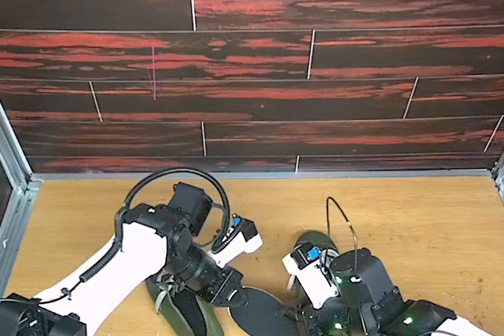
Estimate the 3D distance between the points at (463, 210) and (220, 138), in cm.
58.9
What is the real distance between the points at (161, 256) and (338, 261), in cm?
23.6
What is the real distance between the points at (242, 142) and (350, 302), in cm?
60.3
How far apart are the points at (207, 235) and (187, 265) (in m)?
0.06
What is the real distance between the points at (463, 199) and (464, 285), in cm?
24.7
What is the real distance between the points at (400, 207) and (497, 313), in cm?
30.6
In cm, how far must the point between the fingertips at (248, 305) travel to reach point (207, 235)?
15.3
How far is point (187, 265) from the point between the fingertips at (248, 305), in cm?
16.0
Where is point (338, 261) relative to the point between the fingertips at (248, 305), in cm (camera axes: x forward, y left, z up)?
-16.7, -11.8, 8.7
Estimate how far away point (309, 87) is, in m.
1.05
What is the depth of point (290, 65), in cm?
100.4
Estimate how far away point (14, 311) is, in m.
0.49
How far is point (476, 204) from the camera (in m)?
1.17
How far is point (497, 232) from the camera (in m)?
1.13
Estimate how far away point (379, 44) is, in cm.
97.2
